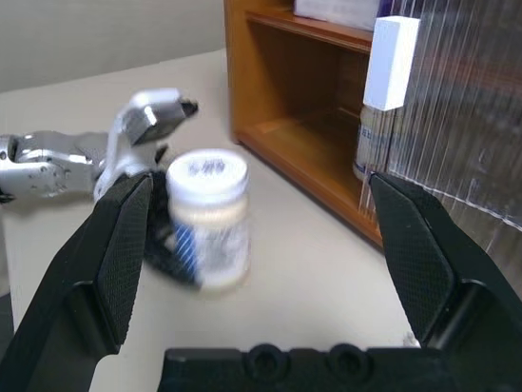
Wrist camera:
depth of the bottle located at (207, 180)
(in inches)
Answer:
9.4
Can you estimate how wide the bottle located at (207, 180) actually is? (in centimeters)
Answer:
5.0
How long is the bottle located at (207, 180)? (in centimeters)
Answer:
10.3
